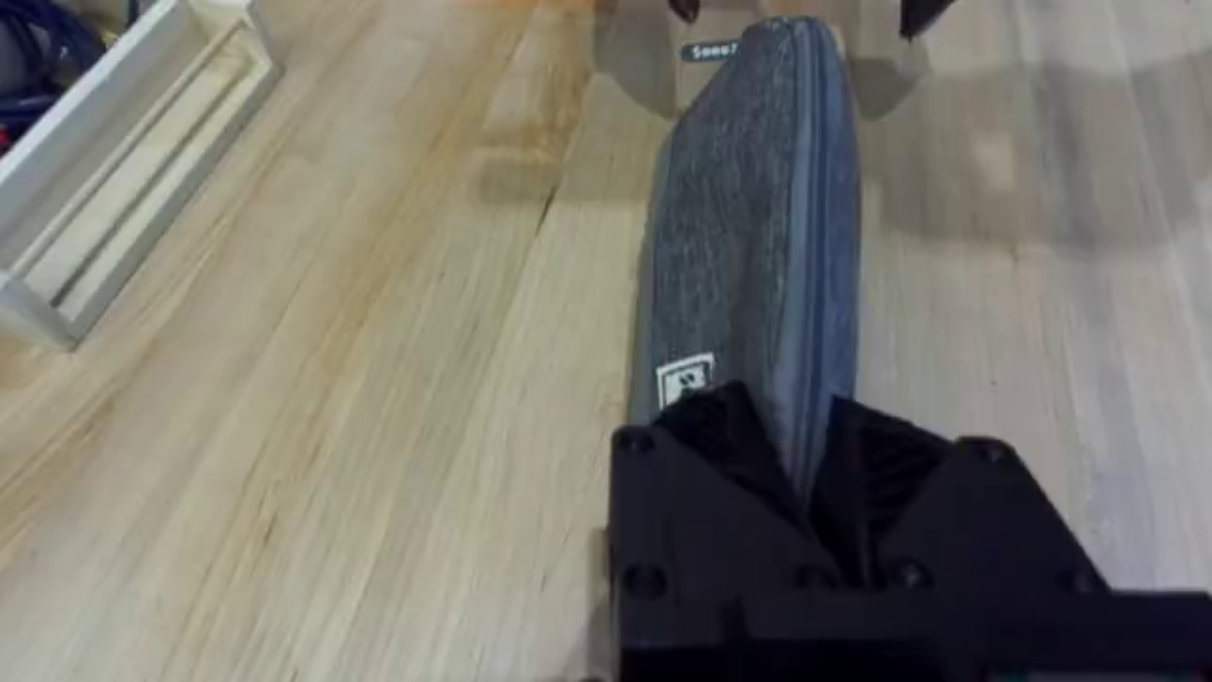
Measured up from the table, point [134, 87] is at 0.030 meters.
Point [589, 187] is 0.000 meters above the table.
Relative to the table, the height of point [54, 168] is 0.031 meters.
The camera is 0.240 meters above the table.
